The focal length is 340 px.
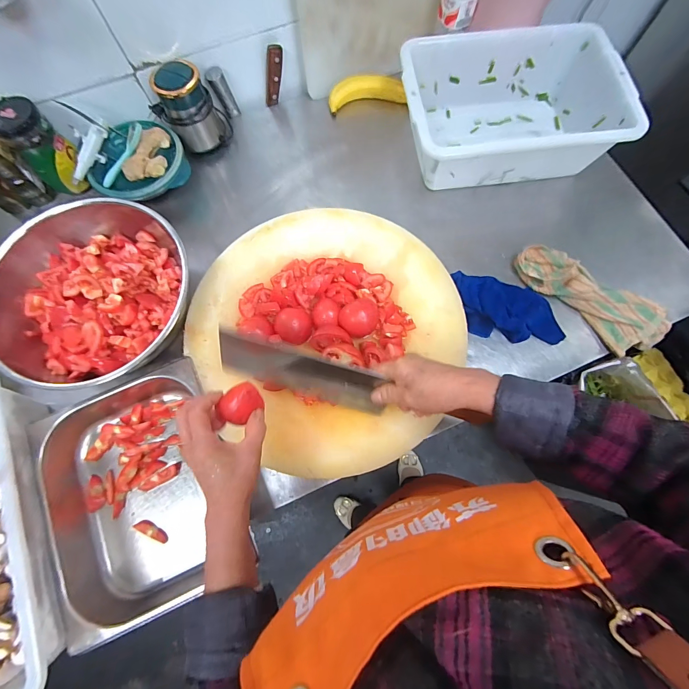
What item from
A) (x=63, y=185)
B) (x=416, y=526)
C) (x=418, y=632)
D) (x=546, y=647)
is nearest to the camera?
(x=546, y=647)

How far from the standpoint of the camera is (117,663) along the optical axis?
3.698 ft

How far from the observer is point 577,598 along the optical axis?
0.186m

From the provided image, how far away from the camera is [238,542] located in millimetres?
356

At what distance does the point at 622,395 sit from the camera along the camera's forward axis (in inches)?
34.39

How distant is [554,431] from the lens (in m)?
0.315

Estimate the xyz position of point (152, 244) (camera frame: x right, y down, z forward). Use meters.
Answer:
(-0.341, -0.178, 0.602)

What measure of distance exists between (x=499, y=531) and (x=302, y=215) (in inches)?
21.73

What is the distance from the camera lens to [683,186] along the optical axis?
1135mm

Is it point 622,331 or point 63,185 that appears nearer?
point 622,331

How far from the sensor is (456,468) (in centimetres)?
124.3

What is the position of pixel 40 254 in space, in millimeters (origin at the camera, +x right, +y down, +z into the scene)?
(-520, -154, 581)

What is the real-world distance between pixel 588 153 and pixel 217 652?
37.06 inches

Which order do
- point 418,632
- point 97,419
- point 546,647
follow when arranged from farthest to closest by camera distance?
point 97,419
point 418,632
point 546,647

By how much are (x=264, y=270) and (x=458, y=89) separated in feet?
1.916

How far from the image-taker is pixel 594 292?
590 millimetres

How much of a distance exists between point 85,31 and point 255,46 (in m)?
0.290

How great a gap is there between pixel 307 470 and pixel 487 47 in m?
0.859

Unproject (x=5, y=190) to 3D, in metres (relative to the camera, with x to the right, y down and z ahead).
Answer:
(-0.670, -0.304, 0.669)

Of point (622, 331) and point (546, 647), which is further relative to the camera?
point (622, 331)

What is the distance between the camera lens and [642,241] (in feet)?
2.121

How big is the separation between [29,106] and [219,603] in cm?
80.6

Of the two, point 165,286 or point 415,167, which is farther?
point 415,167
